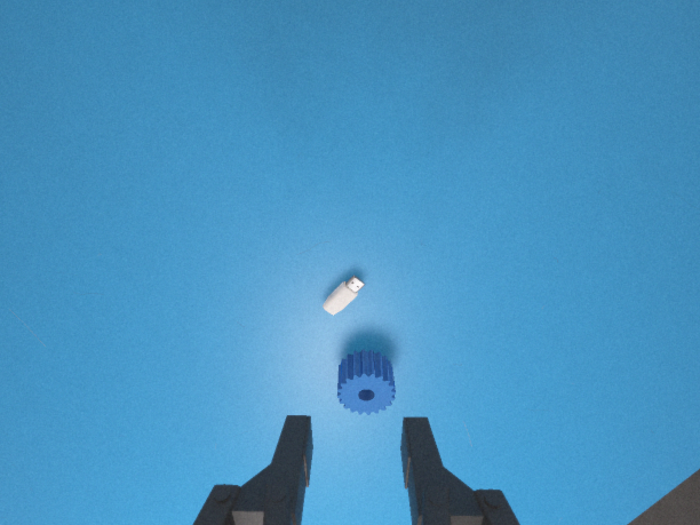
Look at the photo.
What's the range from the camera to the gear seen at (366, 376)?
20.9 centimeters
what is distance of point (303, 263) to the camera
19.7 centimeters
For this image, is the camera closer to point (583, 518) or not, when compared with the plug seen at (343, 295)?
no
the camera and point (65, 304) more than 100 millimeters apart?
yes
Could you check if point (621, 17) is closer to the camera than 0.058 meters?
no
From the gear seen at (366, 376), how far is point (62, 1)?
21.1 centimeters
